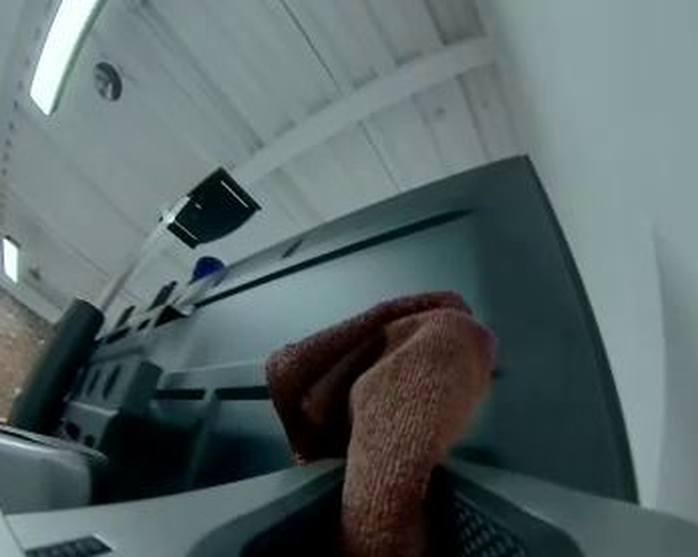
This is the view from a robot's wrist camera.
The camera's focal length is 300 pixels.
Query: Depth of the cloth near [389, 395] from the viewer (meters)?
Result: Roughly 0.09 m.
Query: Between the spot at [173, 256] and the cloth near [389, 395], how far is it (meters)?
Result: My estimate is 2.75 m.
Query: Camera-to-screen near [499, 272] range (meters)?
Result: I'd say 0.18 m.
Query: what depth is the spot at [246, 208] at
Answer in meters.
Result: It's roughly 0.58 m from the lens.
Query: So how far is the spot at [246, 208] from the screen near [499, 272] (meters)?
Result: ~0.51 m
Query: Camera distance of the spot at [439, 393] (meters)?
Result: I'd estimate 0.08 m.
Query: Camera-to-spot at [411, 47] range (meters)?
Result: Its depth is about 1.13 m.
